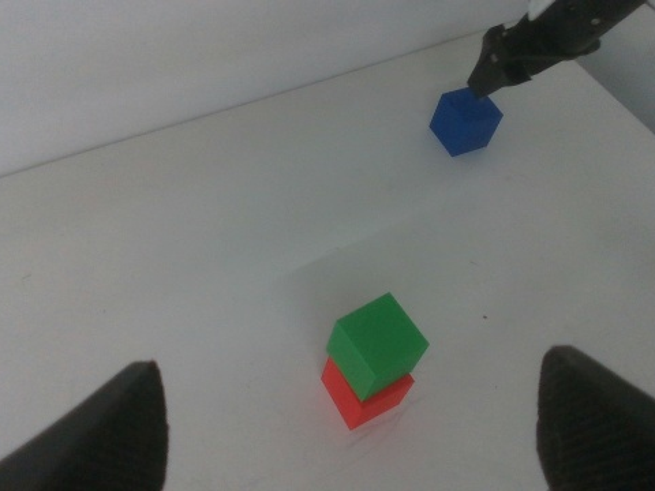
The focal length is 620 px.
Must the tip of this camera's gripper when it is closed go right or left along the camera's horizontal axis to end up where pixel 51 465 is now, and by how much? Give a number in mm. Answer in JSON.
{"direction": "left", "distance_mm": 42}

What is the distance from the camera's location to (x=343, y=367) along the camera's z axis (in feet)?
1.506

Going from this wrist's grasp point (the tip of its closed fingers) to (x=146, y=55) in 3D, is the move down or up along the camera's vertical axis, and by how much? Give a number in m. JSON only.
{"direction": "up", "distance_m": 0.202}

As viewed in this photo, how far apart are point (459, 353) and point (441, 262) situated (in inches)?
4.03

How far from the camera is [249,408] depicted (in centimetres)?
51.5

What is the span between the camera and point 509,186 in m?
0.694

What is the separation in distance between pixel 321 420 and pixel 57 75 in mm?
371

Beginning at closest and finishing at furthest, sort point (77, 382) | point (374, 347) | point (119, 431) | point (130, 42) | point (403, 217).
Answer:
point (119, 431) < point (374, 347) < point (77, 382) < point (130, 42) < point (403, 217)

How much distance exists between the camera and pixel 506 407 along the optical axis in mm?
534

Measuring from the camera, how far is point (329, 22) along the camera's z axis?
2.129 ft

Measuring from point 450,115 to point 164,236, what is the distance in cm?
33.9

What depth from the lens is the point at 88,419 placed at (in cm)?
9.3

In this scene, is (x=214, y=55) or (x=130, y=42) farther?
(x=214, y=55)

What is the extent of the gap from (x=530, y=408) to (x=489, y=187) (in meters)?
0.259

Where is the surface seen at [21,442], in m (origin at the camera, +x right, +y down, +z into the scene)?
(-0.235, 0.152, 0.483)

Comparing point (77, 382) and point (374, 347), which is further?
point (77, 382)

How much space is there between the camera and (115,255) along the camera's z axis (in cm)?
59.3

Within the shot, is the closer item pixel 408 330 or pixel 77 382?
pixel 408 330

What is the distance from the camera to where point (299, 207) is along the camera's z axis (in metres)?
0.649

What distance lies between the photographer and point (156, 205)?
0.633 metres

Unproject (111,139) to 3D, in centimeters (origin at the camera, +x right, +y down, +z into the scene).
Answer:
(-21.6, -10.6, 62.7)

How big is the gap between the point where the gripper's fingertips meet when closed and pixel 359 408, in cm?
36.5

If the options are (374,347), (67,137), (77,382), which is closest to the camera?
(374,347)

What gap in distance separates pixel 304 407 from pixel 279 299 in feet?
0.356

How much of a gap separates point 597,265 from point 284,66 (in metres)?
0.390

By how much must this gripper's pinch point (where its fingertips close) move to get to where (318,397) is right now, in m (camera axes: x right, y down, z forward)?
(-0.014, 0.100, 0.407)

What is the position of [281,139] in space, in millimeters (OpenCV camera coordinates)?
(-52, -121, 706)
